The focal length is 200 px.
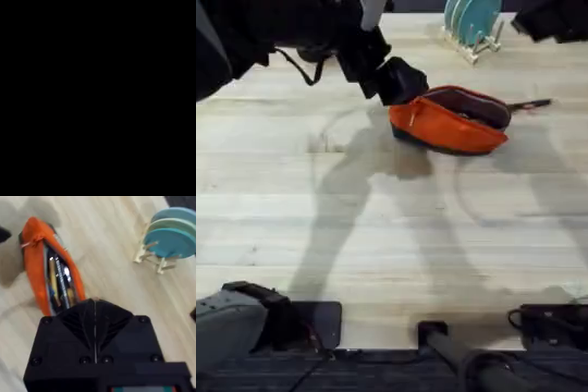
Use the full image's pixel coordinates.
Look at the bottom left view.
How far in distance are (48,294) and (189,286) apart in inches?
15.30

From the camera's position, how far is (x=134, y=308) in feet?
1.636

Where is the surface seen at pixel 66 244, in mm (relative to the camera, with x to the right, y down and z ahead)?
(-71, -112, 446)

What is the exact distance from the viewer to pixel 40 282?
1.142 feet

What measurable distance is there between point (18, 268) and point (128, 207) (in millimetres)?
300

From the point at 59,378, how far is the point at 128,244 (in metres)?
0.430

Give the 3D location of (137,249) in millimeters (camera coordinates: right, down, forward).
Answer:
(99, -112, 497)

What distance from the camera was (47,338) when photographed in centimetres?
14.9

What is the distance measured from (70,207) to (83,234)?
66mm

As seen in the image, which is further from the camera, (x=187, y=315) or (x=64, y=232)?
(x=187, y=315)

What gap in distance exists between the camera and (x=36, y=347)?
0.140 meters

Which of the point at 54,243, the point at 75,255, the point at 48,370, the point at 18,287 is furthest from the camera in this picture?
the point at 75,255

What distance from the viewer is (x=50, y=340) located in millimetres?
146

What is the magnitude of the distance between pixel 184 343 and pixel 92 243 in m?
0.362

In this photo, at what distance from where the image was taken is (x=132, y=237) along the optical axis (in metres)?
0.494

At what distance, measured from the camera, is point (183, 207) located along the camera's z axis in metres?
1.567

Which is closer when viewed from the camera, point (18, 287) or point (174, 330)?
point (18, 287)

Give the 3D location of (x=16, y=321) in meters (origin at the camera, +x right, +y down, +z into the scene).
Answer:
(-0.172, 0.058, 0.418)

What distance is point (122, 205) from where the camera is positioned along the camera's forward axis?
0.485 m

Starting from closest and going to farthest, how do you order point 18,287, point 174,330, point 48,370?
point 48,370
point 18,287
point 174,330

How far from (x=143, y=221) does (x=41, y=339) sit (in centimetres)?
44.4

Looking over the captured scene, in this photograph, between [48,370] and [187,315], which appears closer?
[48,370]

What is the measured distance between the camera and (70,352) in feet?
0.437
